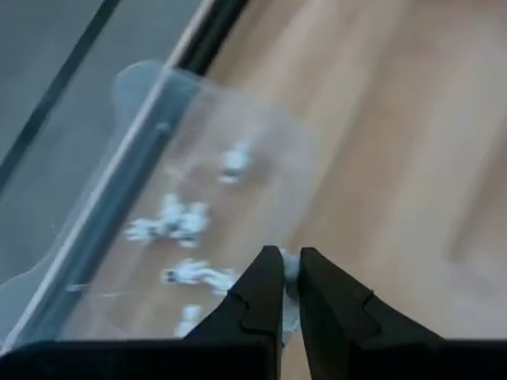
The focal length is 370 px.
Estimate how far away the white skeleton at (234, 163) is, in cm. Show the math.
Real span ≈ 3.2 cm
Endpoints: (231, 182), (239, 143)
Span in pixels = √((239 − 231)² + (182 − 143)²) = 40 px
Depth = focal length × real span ÷ span in pixels = 370 × 3.2 ÷ 40 = 29.6 cm
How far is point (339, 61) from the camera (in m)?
0.290
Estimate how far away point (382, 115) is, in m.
0.273
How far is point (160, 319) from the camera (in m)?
0.279
